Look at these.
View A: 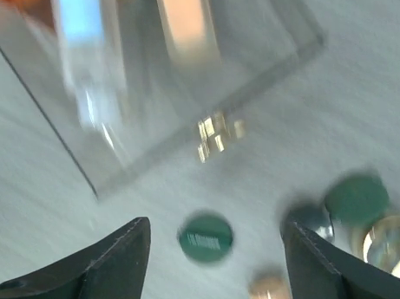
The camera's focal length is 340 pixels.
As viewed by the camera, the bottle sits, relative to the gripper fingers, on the left.
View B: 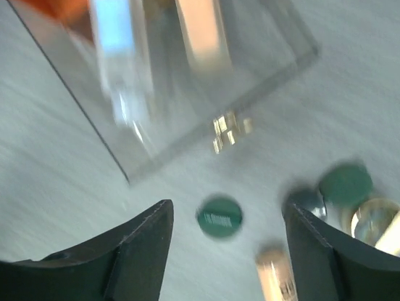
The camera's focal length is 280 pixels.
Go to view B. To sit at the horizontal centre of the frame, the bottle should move right.
